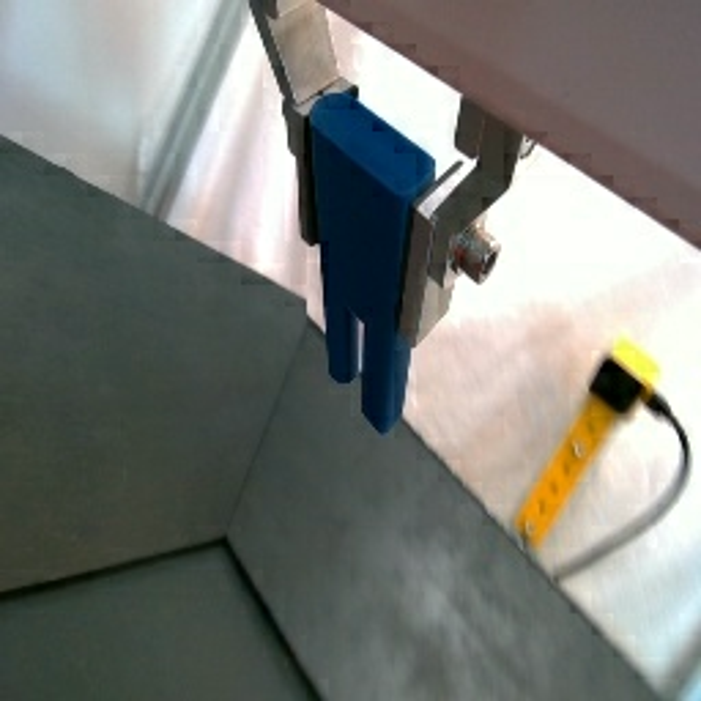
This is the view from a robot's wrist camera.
In this image, the depth of the point at <26, 242> is roughly 27 centimeters.
The distance from the camera to the point at <576, 371> is 47 centimeters.
The distance between the lens and the point at <488, 261> is 11 centimeters.
Behind the point at <313, 23>, at a greater camera distance, sits the point at <130, 231>, by 22 centimeters.
The point at <576, 371> lies at a distance from the point at <313, 23> of about 45 centimeters.
The picture puts the point at <154, 45> at a depth of 78 centimeters.
Measured from the camera, the point at <329, 425> is 46 centimeters away.
